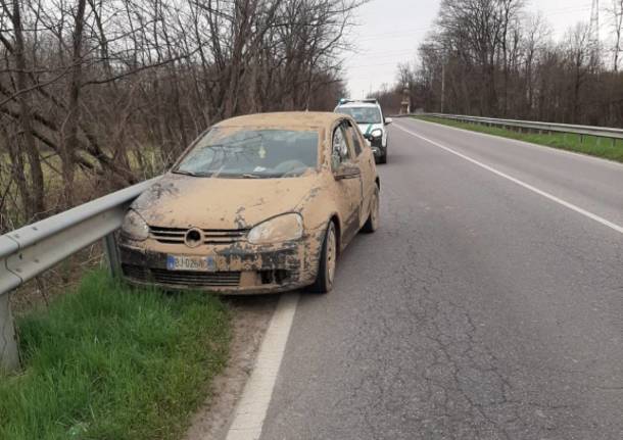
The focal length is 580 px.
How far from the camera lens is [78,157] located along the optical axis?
8.62 meters

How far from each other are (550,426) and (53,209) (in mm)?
6149

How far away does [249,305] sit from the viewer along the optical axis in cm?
491

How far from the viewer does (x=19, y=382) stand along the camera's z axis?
3246 millimetres

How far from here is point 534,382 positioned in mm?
3506

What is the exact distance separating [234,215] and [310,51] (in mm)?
18270

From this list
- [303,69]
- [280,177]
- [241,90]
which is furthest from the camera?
[303,69]

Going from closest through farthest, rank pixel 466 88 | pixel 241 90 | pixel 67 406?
pixel 67 406, pixel 241 90, pixel 466 88

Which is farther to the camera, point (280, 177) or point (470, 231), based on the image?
point (470, 231)

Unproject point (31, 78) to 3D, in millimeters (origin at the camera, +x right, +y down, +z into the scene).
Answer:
(-3558, -1802, 7348)

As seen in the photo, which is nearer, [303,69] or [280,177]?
[280,177]

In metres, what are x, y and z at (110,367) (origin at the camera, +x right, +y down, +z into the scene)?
(-1.18, 0.86, 3.40)

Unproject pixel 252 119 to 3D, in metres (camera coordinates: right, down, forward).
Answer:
(-0.67, -1.15, 6.65)

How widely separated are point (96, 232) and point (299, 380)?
2.24 metres

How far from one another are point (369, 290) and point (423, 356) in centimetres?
144

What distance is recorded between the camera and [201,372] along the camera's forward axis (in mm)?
3516

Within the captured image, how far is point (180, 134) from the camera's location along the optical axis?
12727 millimetres

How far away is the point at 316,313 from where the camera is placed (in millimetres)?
4707

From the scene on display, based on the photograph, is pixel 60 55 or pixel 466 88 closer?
pixel 60 55

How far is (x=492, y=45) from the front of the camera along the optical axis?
187ft

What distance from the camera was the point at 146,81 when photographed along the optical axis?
10953 mm

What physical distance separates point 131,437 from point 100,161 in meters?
7.23

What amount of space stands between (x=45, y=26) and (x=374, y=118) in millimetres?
11136
